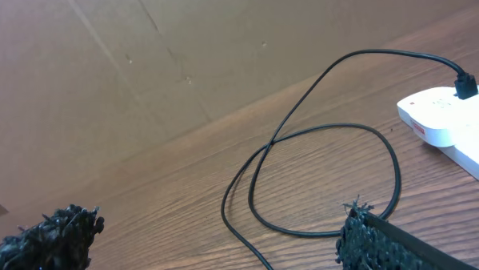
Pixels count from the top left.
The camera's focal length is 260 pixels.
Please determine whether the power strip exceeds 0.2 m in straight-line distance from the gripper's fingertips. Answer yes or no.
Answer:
Yes
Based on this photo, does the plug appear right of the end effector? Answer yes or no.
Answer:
Yes
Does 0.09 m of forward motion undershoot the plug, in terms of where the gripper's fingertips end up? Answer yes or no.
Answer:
Yes
